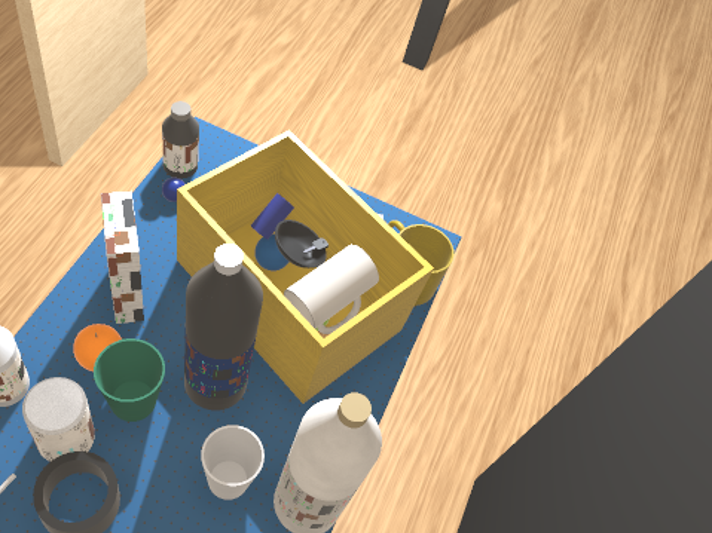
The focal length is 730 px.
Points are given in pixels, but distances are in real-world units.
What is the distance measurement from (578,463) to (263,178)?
2.261 feet

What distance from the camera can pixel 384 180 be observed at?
96.20 inches

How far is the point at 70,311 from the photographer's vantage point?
1.028m

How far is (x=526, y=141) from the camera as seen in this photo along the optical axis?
2.682 meters

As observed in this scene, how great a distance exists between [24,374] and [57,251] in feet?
3.955

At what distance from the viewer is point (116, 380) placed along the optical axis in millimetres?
963

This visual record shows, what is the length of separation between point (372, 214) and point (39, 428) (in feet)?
1.672

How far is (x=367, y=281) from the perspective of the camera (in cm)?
99.7

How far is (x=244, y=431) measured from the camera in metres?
0.889

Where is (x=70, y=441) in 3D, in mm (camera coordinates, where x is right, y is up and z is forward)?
(-344, -212, 853)

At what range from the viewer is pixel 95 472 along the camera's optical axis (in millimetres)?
898

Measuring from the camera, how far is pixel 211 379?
35.84 inches

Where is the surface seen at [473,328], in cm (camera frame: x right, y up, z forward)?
(33.9, -18.3, 218.3)

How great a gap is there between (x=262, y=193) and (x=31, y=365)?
0.425m

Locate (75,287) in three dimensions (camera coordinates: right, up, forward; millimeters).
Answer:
(-415, -30, 1051)

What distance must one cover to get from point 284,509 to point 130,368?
0.281 m

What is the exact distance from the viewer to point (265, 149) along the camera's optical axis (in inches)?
41.42
